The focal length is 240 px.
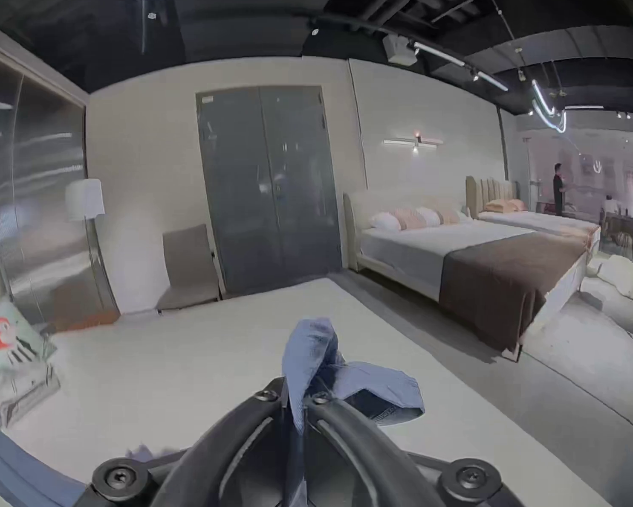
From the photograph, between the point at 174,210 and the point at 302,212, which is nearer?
the point at 174,210

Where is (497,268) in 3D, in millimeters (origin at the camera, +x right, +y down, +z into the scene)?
(1040, 60, 1149)

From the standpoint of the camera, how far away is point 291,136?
8.318 ft

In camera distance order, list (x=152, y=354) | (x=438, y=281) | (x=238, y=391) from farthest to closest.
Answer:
(x=438, y=281) → (x=152, y=354) → (x=238, y=391)

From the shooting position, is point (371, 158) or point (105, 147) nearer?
point (105, 147)

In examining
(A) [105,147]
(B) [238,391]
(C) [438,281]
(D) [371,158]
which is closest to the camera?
(B) [238,391]

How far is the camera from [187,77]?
78.96 inches

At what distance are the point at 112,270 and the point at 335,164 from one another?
9.331 feet

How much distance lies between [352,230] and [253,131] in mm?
1575

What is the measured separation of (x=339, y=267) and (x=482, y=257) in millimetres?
1879

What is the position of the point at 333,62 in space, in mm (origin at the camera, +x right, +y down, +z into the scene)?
(246, -2455, 2501)

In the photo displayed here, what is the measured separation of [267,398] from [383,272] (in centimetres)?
234.3

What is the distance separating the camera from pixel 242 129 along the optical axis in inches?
92.42

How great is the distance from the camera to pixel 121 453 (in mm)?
270

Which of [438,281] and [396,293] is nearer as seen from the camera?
[438,281]

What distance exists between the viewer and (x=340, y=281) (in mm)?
2674

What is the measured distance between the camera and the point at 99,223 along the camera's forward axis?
1.938 meters

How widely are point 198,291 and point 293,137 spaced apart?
6.418 ft

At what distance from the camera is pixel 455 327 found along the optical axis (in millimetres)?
1493

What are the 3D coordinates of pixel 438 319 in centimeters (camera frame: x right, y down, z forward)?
(93.2, 47.5, 164.5)

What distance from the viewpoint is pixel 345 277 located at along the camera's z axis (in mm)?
2771

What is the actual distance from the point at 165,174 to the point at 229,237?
99.7cm

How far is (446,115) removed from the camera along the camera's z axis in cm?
316.4
